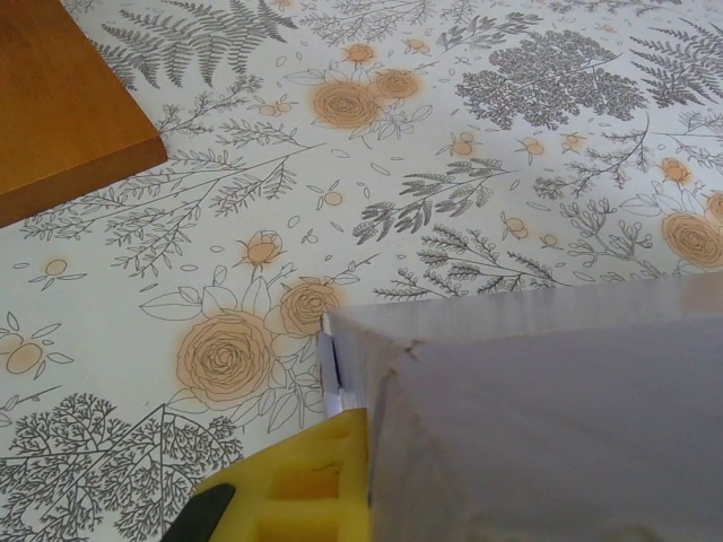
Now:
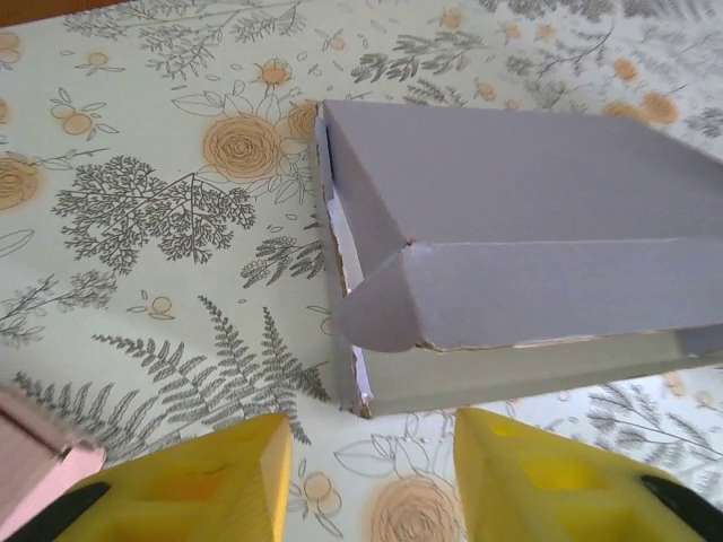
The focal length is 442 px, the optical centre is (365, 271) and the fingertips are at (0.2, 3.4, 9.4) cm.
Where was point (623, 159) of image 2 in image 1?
out of view
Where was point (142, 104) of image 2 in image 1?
[105, 317]
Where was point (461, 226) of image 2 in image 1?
out of view
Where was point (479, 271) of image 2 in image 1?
out of view
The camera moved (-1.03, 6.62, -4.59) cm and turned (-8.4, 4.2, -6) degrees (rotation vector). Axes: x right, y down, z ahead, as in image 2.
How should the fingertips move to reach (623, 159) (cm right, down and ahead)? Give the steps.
Same point in image 1: out of view, so can't triangulate
Estimated depth ≈ 19.3 cm
Right of the camera ≈ 11.4 cm
Down from the camera ≈ -5.0 cm
Offset = (right, down, depth) - fingertips = (11.4, -5.0, 19.3) - (0.2, 3.4, 9.4) = (11.2, -8.4, 9.9) cm
Is that point where the fingertips would close? no
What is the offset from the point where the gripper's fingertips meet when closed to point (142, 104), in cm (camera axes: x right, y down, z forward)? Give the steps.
Same point in image 1: (105, 317)
Lens distortion: small
Without the rotation = (105, 317) rotated by (8.4, -4.2, 6) degrees = (59, 222)
Shift in y = 222 - 104 = 118 px
Pixels from centre = 222 - 271 = -49 px
Depth = (focal length · move down - pixels from centre · move ahead) / shift = (442 · 6.62 - (-49) · (-4.59)) / 118 = (2926.04 - 224.91) / 118 = 2701.13 / 118 = 22.9 cm
Right of the camera ≈ -11.7 cm
Down from the camera ≈ -8.8 cm
Offset = (right, down, depth) - fingertips = (-11.7, -8.8, 22.9) - (0.2, 3.4, 9.4) = (-11.9, -12.2, 13.5) cm
Is that point where the fingertips would close? no
